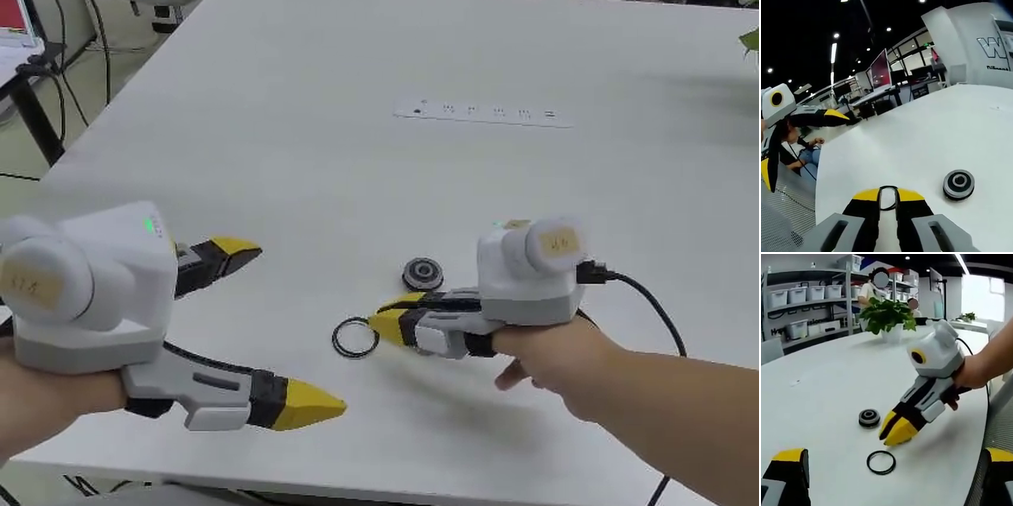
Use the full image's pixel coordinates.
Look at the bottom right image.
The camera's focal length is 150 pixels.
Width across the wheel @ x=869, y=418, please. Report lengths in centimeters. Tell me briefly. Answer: In reality, the wheel @ x=869, y=418 is 4.1 cm wide.
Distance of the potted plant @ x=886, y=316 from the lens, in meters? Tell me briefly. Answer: The distance from the camera to the potted plant @ x=886, y=316 is 0.835 m.
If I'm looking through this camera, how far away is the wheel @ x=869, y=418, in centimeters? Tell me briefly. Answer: The estimated depth of the wheel @ x=869, y=418 from the camera is 27.9 cm.
